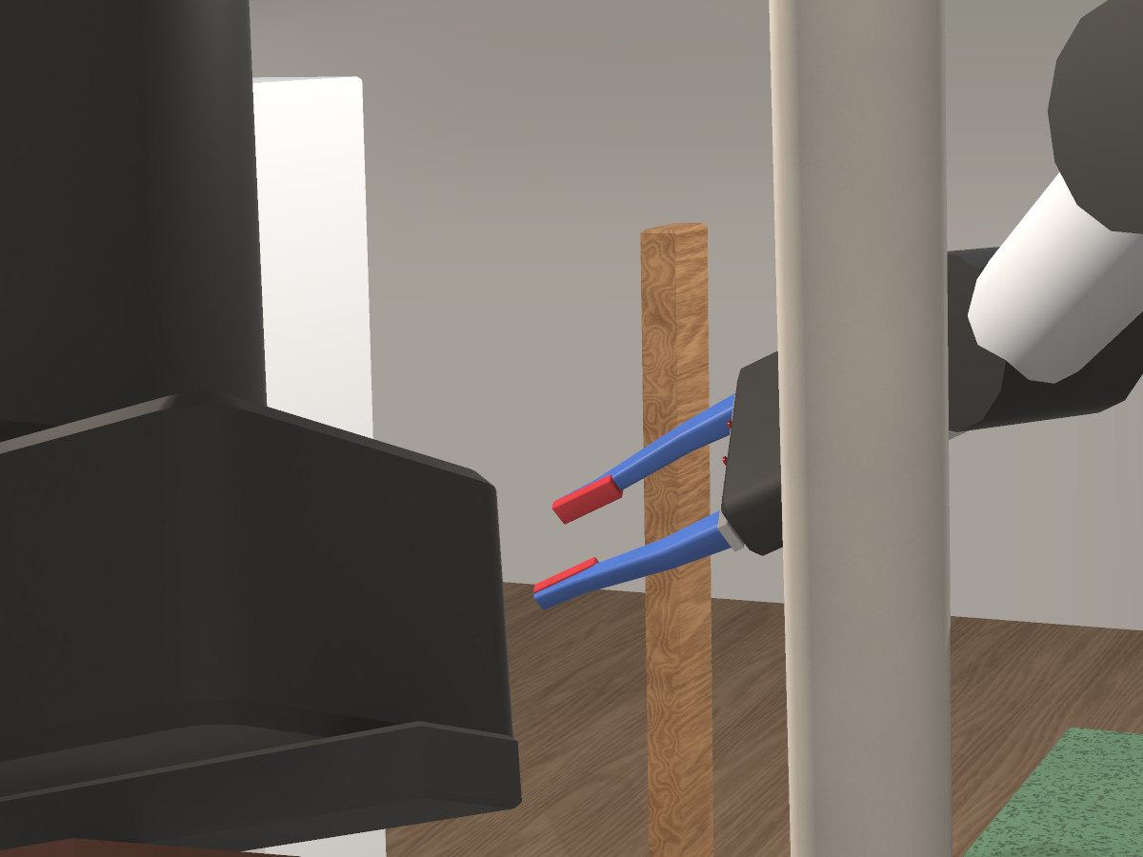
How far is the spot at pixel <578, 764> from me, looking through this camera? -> 15.1 ft
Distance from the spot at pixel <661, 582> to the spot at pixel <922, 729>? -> 9.0 ft
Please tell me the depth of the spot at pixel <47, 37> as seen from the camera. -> 0.7 ft
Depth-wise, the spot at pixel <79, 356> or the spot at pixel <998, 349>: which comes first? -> the spot at pixel <79, 356>
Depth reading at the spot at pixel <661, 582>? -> 11.0 ft
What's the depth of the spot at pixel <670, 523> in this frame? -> 11.0 ft
